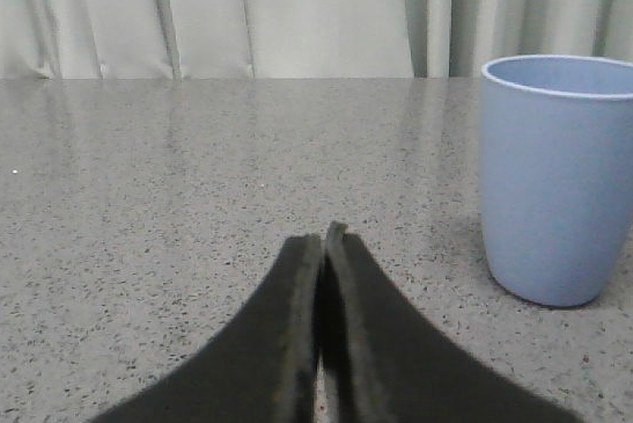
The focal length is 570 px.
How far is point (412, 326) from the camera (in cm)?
7.7
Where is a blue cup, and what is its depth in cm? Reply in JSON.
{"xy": [571, 177], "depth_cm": 23.4}
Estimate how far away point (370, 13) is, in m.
0.661
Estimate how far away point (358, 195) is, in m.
0.380
